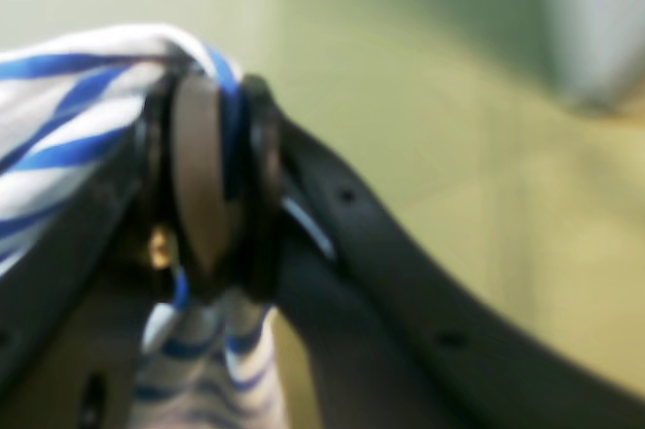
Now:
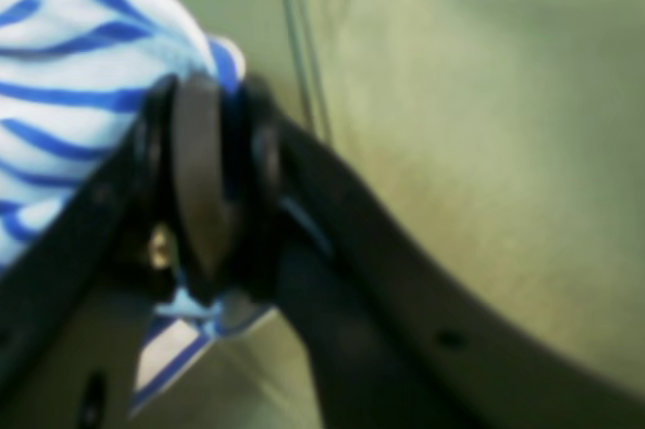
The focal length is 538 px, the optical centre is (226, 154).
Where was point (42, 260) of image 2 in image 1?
on the gripper
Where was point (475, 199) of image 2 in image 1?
out of view
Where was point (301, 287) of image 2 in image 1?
on the gripper
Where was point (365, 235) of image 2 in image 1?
on the gripper
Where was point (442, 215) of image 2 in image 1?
out of view
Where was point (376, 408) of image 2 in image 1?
on the gripper
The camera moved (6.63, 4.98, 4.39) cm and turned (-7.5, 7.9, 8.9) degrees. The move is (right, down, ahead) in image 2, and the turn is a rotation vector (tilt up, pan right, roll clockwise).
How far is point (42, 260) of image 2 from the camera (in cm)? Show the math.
Same point in image 1: it moves with the camera, so can't triangulate
Depth by eye ≈ 7.3 cm
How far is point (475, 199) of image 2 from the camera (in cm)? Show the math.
Same point in image 1: out of view, so can't triangulate
Depth by eye ≈ 20.1 cm
